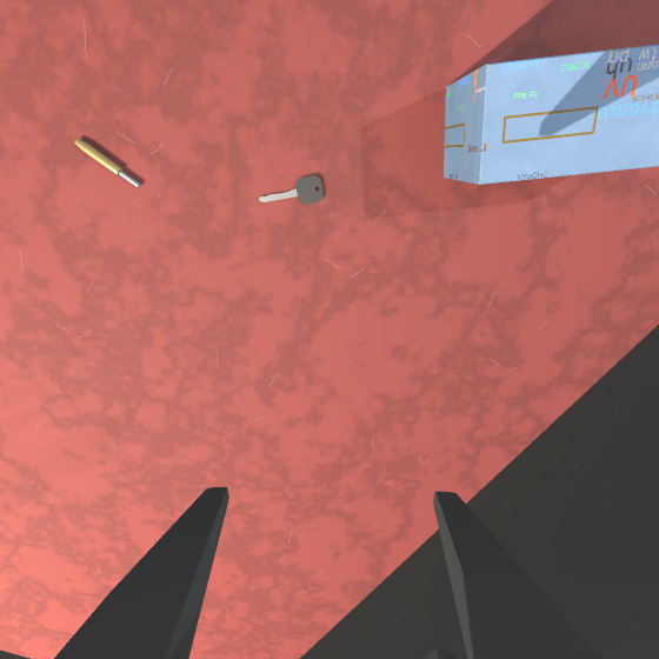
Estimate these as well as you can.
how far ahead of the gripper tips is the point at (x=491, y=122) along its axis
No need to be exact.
About 18 centimeters
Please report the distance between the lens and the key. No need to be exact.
About 33 centimeters
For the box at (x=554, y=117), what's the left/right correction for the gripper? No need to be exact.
Right 13 centimeters
